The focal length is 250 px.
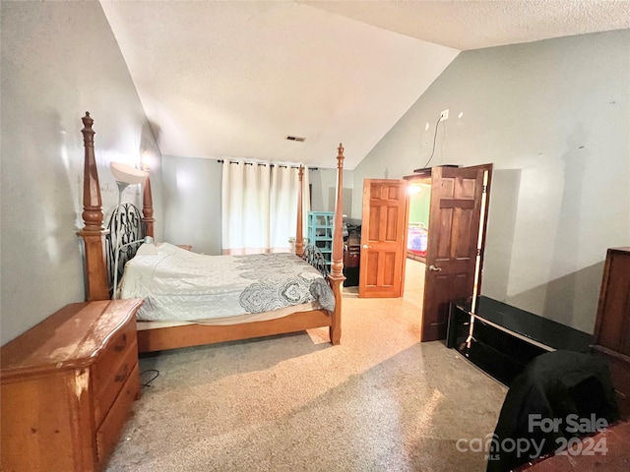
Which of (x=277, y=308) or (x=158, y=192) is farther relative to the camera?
(x=158, y=192)

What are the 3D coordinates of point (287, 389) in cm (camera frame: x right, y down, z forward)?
(-22, 123, 196)

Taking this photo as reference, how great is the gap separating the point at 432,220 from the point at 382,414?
1.85 m

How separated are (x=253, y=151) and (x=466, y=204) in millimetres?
3518

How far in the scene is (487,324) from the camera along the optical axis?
225cm

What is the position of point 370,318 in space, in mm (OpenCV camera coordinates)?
(743, 1098, 3279)

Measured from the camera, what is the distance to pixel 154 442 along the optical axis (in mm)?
1500

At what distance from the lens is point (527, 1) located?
1.60 meters

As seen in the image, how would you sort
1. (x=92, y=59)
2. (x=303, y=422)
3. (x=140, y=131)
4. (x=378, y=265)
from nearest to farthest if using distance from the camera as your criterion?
(x=303, y=422), (x=92, y=59), (x=140, y=131), (x=378, y=265)

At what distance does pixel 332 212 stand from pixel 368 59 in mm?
2629

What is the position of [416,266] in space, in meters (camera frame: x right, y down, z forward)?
(2.51, 0.76, 6.05)

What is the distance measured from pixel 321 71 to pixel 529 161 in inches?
94.0

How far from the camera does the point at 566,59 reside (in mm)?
2074

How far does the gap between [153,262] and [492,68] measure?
397cm

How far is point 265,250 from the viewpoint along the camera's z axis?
16.4ft

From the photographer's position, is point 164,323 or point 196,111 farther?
point 196,111

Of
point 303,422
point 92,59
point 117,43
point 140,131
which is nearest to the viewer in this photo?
point 303,422

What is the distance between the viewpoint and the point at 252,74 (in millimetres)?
2840

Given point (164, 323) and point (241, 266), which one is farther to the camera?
point (241, 266)

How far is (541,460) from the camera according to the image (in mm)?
706

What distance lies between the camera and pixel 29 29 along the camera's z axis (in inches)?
53.9

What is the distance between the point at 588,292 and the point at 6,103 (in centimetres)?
398

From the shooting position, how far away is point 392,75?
3.09 meters
